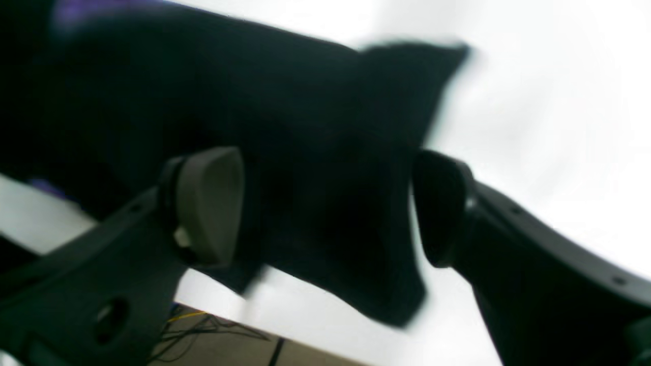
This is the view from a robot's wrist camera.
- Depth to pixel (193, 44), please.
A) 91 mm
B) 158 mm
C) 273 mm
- B
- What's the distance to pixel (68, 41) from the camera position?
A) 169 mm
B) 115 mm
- A
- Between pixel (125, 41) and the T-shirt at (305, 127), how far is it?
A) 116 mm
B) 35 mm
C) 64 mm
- A
